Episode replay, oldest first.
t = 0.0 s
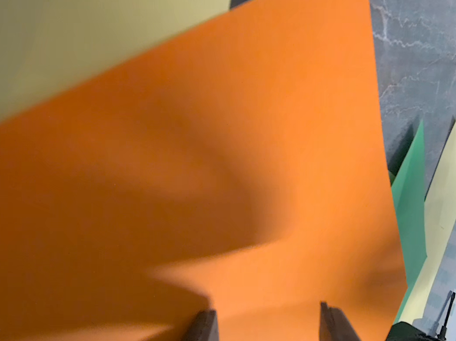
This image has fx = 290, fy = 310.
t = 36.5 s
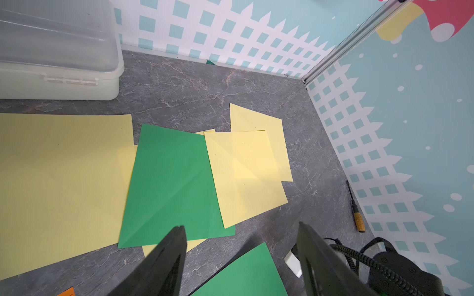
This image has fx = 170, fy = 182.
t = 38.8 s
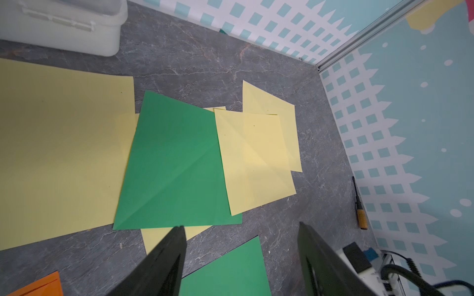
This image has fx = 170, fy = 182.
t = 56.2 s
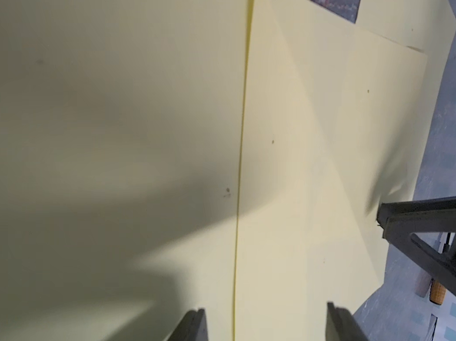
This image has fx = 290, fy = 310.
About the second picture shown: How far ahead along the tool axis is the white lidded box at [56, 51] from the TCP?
15.1 centimeters
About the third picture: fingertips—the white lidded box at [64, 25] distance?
26.5 centimeters
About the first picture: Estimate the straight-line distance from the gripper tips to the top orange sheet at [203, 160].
5.7 centimeters
